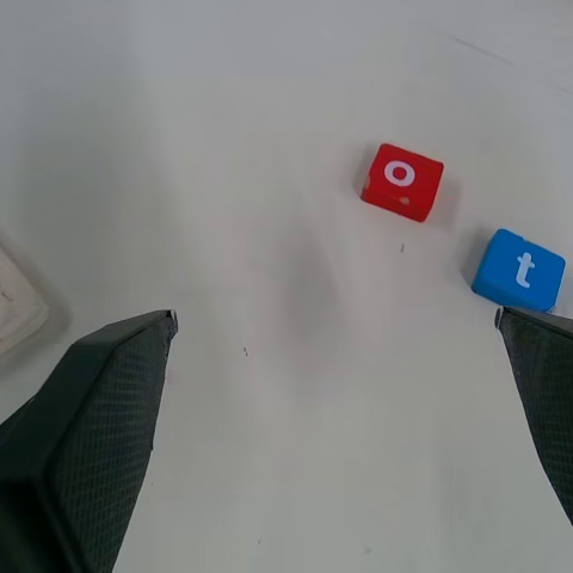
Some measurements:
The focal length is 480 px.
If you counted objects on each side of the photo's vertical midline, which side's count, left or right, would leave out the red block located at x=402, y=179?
left
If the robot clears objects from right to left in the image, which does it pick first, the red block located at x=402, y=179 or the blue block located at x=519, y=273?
the blue block
